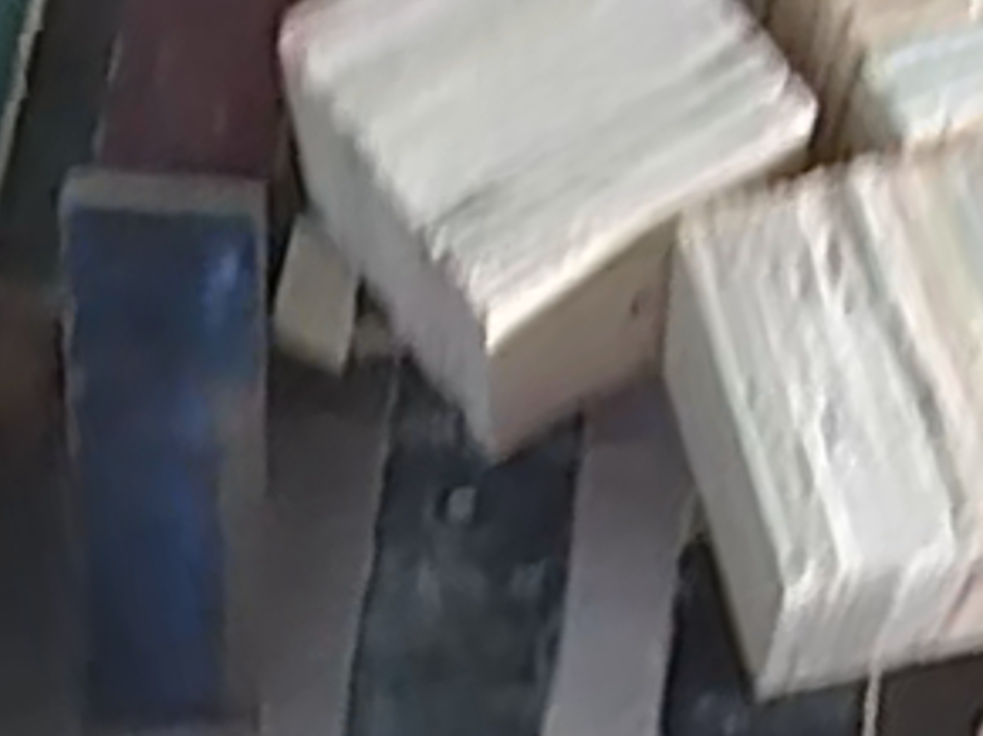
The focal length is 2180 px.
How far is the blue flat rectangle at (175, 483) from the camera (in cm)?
62.4
